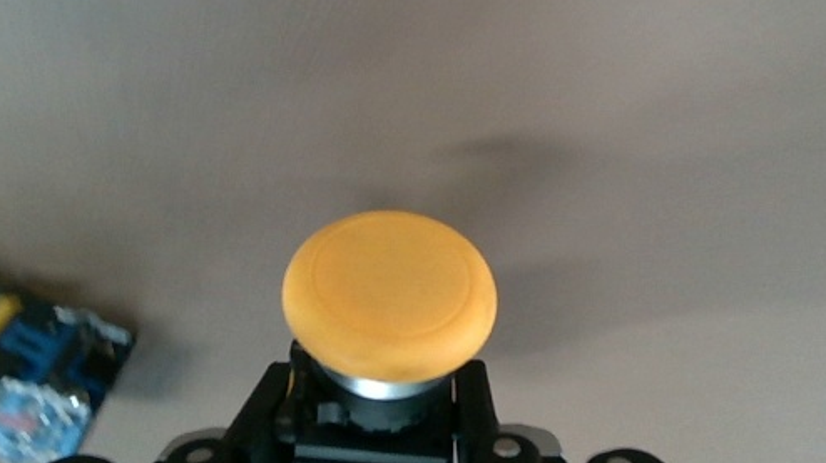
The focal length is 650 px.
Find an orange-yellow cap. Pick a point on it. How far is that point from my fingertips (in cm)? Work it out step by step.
Where the fingertips would meet: pixel (375, 397), depth ≈ 16.4 cm
Orange-yellow cap: pixel (388, 301), depth ≈ 11.8 cm
Ahead = object depth − fingertip depth = 11.8 − 16.4 = -4.6 cm
Right of the fingertips ≈ 0.5 cm
Down from the fingertips ≈ -3.5 cm
Distance = √(ahead² + right² + down²) = √((-4.6)² + 0.5² + (-3.5)²) = 5.8 cm
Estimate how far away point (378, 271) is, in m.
0.12
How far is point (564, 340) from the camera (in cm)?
18.5
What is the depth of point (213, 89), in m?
0.16
